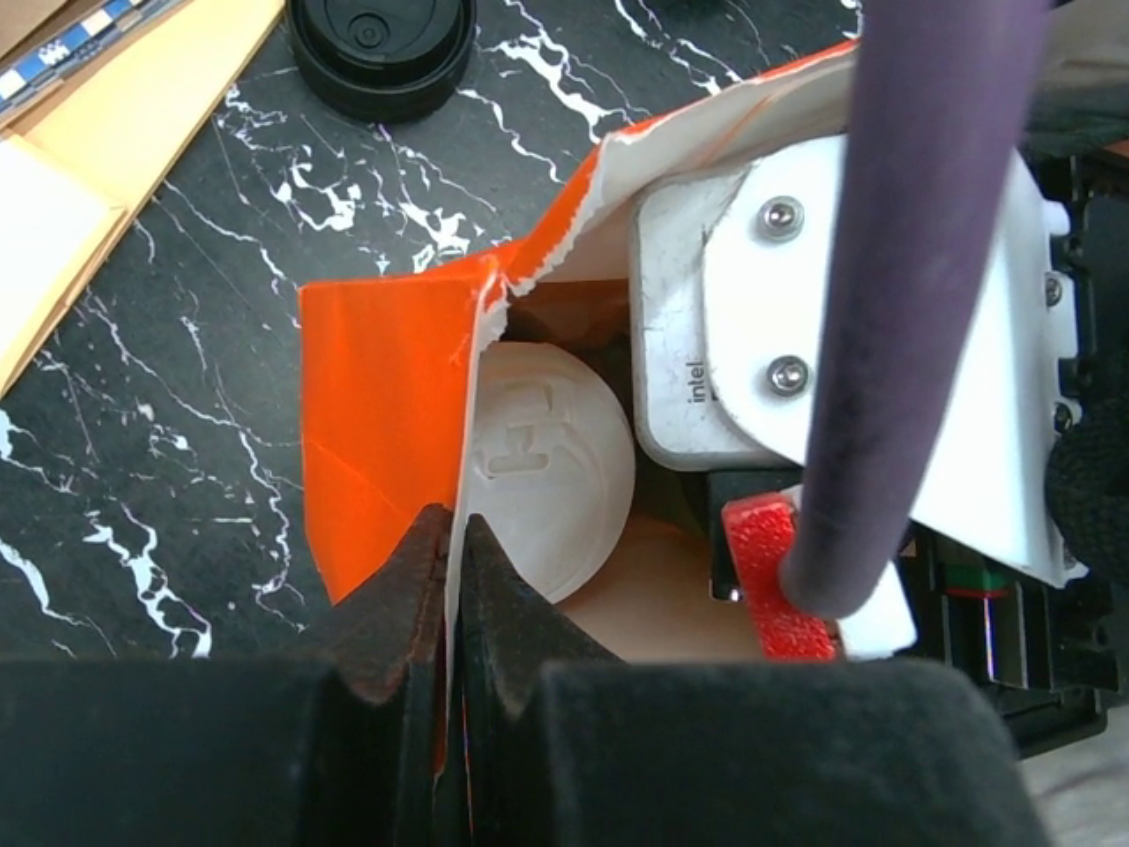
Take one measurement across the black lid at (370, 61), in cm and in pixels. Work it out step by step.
Actual size ≈ 7.9 cm
Endpoints: (297, 61), (466, 61)
Apparent size = 466 − 297 = 169 px
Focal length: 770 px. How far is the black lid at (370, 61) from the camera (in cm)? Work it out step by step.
Distance from the camera = focal length × actual size ÷ apparent size = 770 × 7.9 ÷ 169 = 36.0 cm
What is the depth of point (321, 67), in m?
0.351
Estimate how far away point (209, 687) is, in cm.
3.3
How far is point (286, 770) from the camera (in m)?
0.031
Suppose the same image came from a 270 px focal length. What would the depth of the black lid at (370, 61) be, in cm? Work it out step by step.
Distance from the camera = focal length × actual size ÷ apparent size = 270 × 7.9 ÷ 169 = 12.6 cm
